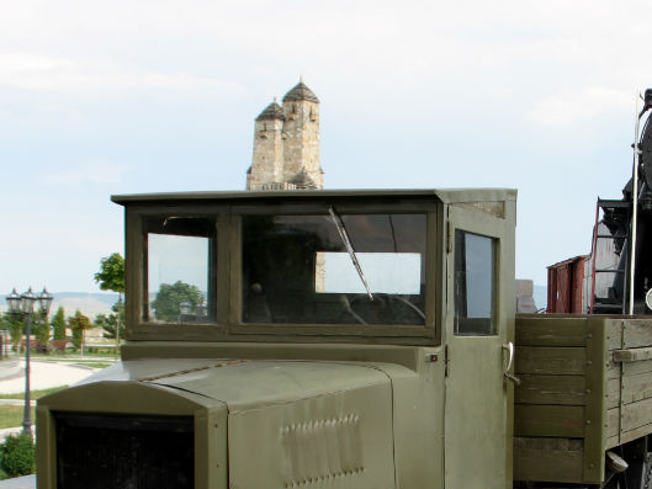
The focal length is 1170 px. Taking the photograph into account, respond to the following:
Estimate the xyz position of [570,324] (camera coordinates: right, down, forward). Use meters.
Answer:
(1.32, 0.43, 6.27)

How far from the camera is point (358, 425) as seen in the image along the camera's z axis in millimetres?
5059

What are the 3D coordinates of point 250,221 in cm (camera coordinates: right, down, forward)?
(-35, -11, 562)

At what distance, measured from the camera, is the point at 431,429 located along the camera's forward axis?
17.8 ft

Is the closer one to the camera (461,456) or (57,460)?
(57,460)

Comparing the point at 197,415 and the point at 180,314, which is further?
the point at 180,314

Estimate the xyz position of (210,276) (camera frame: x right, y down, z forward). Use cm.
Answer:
(-56, 16, 575)

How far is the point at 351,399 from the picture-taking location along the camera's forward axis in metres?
5.00

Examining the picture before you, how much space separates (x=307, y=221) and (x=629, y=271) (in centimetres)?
826

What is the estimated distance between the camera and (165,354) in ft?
18.7

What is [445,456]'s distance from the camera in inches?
216

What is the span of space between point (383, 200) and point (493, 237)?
0.82 m

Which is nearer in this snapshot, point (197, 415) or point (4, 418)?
point (197, 415)

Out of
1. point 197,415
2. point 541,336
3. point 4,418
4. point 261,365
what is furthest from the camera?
point 4,418

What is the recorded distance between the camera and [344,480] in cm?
502

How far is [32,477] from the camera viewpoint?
18.9 feet

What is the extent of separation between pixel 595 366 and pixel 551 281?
38.9ft

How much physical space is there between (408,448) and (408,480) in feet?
0.53

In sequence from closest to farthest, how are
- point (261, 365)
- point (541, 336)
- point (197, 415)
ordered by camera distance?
point (197, 415), point (261, 365), point (541, 336)

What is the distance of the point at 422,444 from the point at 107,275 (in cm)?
1554

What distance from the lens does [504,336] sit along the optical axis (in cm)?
619

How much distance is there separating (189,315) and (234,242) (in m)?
0.45

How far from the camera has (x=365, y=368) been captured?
530cm
